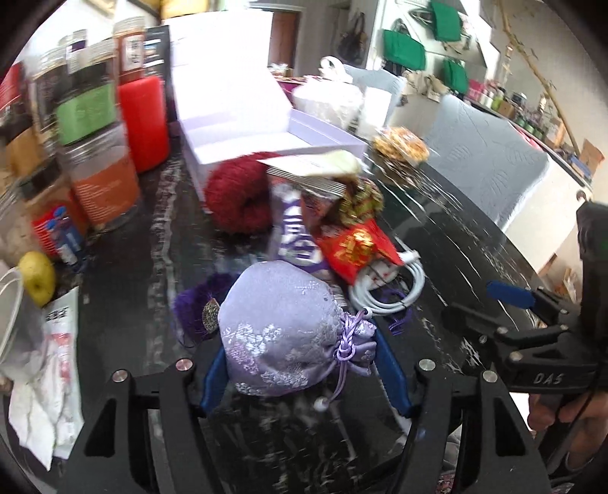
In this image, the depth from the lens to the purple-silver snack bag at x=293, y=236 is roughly 16.0 centimetres.
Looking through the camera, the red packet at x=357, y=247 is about 17.0 centimetres away.
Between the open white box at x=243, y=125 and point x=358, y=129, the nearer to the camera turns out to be the open white box at x=243, y=125.
